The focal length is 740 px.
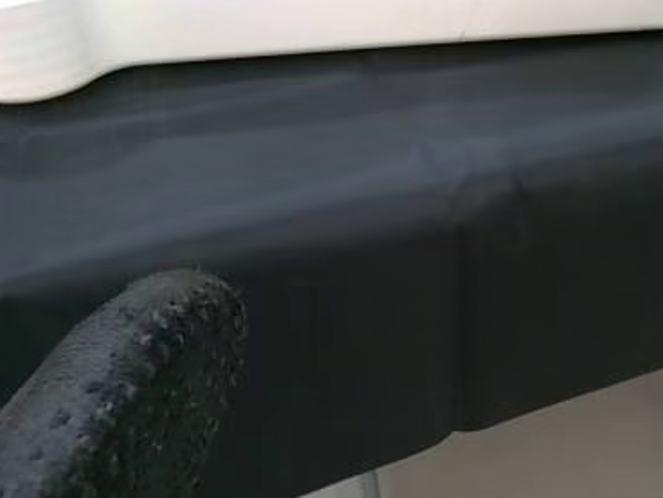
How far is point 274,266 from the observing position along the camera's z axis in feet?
0.683

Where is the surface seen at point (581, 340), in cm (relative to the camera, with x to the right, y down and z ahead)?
(8.7, 3.2, 25.0)

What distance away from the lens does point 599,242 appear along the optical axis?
0.231 m

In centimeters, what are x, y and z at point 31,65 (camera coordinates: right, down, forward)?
(-9.5, -5.9, 24.6)

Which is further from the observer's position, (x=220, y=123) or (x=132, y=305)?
(x=220, y=123)

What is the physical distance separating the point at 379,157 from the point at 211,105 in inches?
2.47

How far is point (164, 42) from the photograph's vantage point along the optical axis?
25.7 centimetres

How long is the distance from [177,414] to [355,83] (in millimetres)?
190

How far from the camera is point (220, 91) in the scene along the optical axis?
25.5 centimetres

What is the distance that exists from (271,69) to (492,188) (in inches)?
3.75

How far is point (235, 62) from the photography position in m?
0.268

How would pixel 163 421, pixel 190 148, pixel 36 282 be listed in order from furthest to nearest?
pixel 190 148 → pixel 36 282 → pixel 163 421

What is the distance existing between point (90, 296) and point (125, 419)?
0.449ft

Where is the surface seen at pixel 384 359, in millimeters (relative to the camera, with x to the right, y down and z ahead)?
(17, 35, 231)

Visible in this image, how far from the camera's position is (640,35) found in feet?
0.895

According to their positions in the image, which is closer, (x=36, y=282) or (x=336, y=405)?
(x=36, y=282)

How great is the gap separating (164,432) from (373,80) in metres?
0.196

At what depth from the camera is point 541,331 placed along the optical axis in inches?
9.56

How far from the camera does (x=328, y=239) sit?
209mm

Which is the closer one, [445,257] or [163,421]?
[163,421]

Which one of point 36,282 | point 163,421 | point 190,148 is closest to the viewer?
point 163,421

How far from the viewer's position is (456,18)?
259 mm

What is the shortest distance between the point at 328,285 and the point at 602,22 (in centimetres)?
14.9
